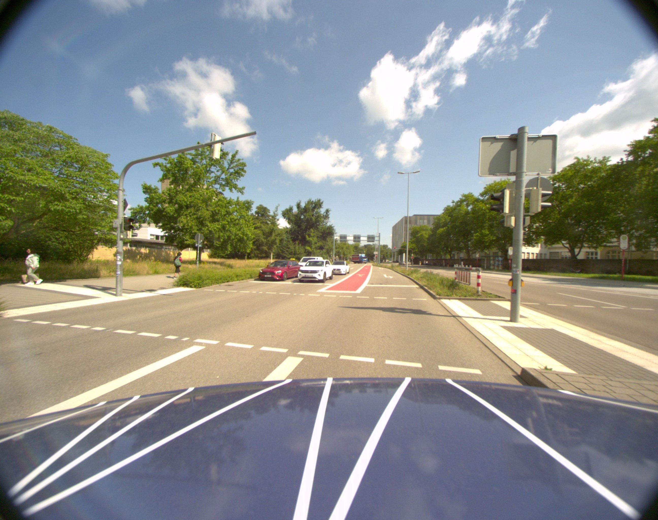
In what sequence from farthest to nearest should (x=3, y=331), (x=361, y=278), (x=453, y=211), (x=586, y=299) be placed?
(x=453, y=211) → (x=361, y=278) → (x=586, y=299) → (x=3, y=331)

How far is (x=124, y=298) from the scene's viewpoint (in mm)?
9436

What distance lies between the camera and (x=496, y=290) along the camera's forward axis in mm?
12059

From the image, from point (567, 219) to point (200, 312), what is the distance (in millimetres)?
51448

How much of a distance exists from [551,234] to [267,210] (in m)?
45.1

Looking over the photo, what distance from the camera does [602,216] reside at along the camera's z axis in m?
30.2

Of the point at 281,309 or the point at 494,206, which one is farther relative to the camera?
the point at 281,309

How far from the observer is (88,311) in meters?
7.51

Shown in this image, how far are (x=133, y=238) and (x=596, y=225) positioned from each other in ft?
157

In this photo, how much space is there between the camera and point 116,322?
621cm

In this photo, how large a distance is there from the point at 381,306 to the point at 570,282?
21164 millimetres

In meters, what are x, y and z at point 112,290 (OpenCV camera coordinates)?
(-10.25, 1.30, 10.87)

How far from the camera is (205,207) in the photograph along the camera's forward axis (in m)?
22.6

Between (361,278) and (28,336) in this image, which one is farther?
(361,278)

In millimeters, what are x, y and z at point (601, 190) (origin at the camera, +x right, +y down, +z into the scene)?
(38310, -10109, 32605)

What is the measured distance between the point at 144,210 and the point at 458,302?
30488 millimetres

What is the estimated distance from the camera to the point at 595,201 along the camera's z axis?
31.3 m

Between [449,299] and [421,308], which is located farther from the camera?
[449,299]

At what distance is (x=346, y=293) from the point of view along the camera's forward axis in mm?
11628

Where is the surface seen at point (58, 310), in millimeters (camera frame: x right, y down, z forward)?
(-8674, 1517, 7376)

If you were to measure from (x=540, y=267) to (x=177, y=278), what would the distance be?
5279 cm

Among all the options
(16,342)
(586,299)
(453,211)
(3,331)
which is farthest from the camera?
(453,211)

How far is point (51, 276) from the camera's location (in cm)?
1247
